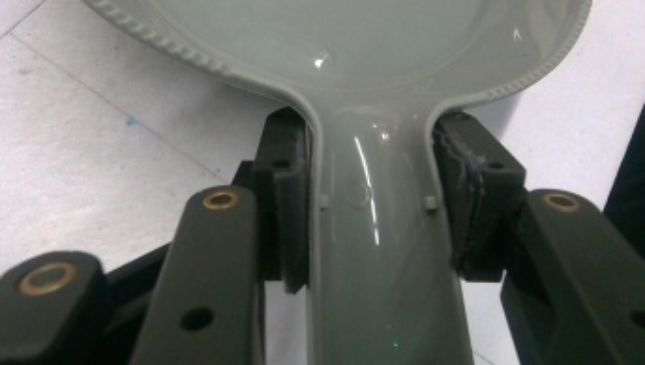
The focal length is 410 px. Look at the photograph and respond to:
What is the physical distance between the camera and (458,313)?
0.272 ft

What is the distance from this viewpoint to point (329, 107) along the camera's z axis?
107mm

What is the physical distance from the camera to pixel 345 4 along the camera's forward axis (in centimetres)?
13.8

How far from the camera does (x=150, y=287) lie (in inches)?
2.97

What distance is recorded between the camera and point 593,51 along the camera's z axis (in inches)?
6.71

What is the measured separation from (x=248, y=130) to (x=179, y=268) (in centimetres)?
7.4

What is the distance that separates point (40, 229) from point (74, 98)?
1.51 inches

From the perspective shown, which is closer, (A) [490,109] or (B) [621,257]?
(B) [621,257]

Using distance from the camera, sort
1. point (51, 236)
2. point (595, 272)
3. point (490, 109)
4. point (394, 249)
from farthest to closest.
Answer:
point (490, 109), point (51, 236), point (394, 249), point (595, 272)

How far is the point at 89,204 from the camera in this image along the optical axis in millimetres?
116

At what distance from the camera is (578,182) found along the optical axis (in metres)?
0.154

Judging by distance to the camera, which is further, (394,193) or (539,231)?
(394,193)

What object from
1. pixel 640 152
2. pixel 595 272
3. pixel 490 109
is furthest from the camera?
pixel 640 152

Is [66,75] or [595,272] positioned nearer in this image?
[595,272]

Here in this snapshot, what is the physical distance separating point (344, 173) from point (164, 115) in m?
0.063

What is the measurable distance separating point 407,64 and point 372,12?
24 millimetres

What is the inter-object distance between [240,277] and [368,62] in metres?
0.091

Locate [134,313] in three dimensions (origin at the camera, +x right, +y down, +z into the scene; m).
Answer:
(-0.031, 0.022, 0.068)

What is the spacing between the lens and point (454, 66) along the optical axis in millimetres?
130

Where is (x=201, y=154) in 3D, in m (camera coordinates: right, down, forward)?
(-0.037, -0.009, 0.125)

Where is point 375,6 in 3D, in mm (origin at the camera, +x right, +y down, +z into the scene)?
(19, -61, 140)

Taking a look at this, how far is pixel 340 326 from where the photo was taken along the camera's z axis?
0.082 m

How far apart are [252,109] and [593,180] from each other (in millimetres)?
135
